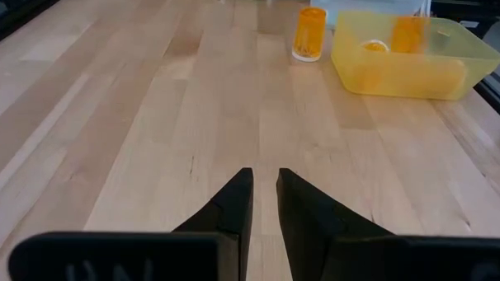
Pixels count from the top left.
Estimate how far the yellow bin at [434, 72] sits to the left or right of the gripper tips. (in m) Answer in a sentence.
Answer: To line the gripper up with the yellow bin at [434, 72], it needs to move 0.23 m right.
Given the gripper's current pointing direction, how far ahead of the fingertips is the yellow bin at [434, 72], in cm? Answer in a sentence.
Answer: In the pointing direction, the distance still to close between the jaws and the yellow bin at [434, 72] is 25 cm.
